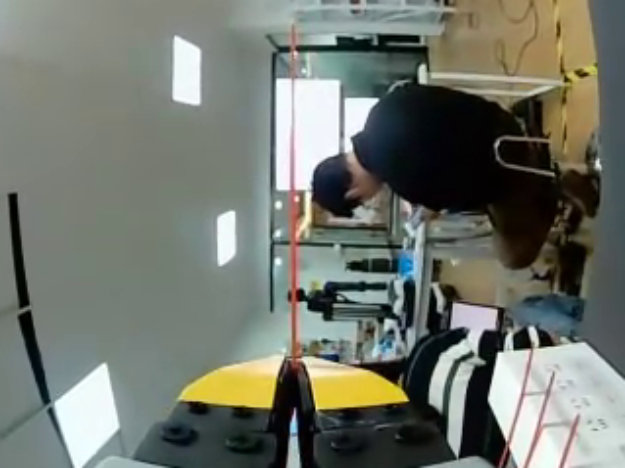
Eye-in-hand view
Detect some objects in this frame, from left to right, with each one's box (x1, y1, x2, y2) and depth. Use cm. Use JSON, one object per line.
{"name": "white table", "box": [411, 223, 433, 341], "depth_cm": 180.8}
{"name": "computer monitor", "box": [449, 302, 504, 331], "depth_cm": 124.0}
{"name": "black office chair", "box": [492, 98, 600, 249], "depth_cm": 121.2}

